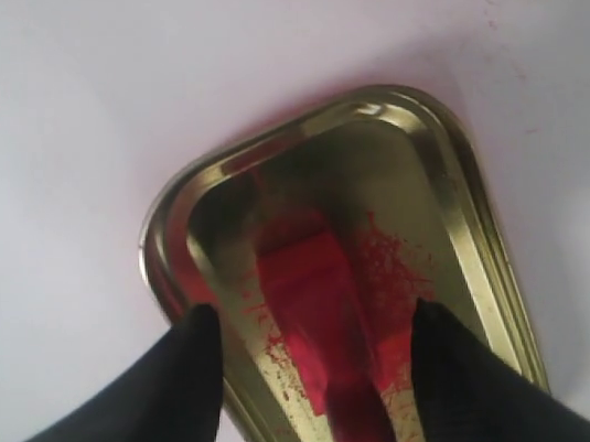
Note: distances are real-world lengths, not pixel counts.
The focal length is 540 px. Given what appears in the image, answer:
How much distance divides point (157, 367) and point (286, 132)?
0.203 feet

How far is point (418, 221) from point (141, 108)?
2.93 inches

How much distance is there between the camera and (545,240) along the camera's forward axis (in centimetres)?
15.2

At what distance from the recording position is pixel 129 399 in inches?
3.16

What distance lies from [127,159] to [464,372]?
85 millimetres

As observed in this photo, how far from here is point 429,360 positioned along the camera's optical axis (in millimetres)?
104

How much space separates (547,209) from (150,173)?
4.15 inches

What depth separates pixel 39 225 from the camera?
12.8 centimetres

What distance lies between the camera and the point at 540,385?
6.54 inches

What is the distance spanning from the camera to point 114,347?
0.463 feet

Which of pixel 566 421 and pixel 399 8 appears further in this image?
pixel 399 8

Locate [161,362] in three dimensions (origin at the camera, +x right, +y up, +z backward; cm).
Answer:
(-2.2, -2.3, -9.1)

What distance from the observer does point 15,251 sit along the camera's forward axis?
0.423 ft

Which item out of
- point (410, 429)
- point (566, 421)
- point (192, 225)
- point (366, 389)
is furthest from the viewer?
point (410, 429)

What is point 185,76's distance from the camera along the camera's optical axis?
122mm

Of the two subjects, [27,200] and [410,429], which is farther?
[410,429]

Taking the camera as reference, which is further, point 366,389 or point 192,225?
point 192,225

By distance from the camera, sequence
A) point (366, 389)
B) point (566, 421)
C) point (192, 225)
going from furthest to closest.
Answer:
point (192, 225), point (366, 389), point (566, 421)

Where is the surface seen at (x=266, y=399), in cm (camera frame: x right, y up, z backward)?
(-0.8, -5.0, -15.5)

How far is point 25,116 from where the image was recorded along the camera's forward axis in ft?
0.390

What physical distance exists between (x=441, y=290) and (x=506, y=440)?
0.274ft

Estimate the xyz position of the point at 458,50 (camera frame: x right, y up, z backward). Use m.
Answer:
(0.039, 0.041, -0.129)

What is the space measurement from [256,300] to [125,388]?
61 mm
